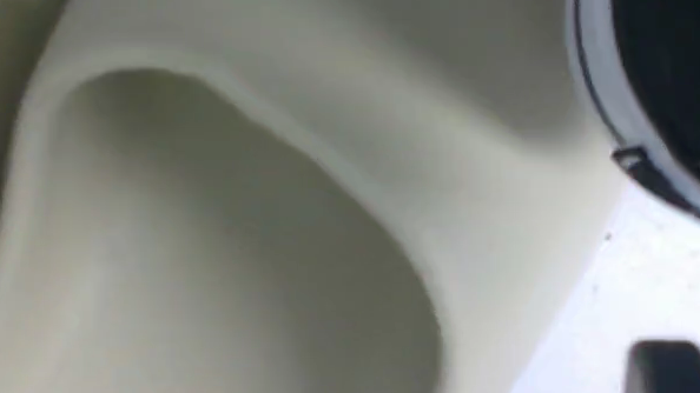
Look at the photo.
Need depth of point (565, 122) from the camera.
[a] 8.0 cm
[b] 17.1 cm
[b] 17.1 cm
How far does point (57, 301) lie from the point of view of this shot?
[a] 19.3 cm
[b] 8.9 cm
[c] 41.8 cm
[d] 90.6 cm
[a] 19.3 cm
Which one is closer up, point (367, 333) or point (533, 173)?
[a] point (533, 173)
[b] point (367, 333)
[a] point (533, 173)
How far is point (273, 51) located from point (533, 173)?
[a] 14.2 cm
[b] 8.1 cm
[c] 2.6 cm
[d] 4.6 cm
[d] 4.6 cm
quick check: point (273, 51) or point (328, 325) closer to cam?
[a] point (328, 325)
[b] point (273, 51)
[b] point (273, 51)
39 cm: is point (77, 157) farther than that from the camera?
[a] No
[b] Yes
[a] No
